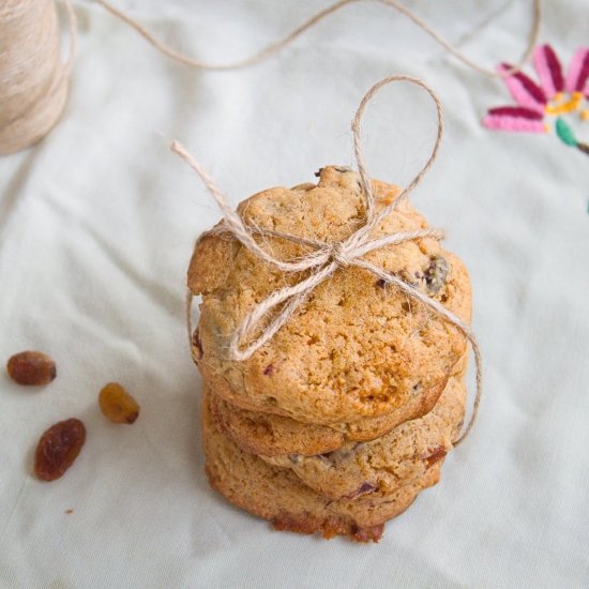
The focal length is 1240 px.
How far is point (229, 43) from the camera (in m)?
0.42
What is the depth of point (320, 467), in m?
0.30
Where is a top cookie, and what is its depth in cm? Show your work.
Location: (336, 318)
Edge pixels: (191, 290), (467, 318)
Size in the image = √((467 − 191)² + (318 − 290)²) = 277 px
True size ≈ 6.3 cm
Distance = focal length × true size ÷ size in the image = 1240 × 6.3 ÷ 277 = 28.2 cm
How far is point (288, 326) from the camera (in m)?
0.28
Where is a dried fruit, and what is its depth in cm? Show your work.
Location: (59, 449)
Edge pixels: (39, 478), (78, 420)
Size in the image = √((78 − 39)² + (478 − 420)²) = 70 px
True size ≈ 1.9 cm
Distance = focal length × true size ÷ size in the image = 1240 × 1.9 ÷ 70 = 33.7 cm
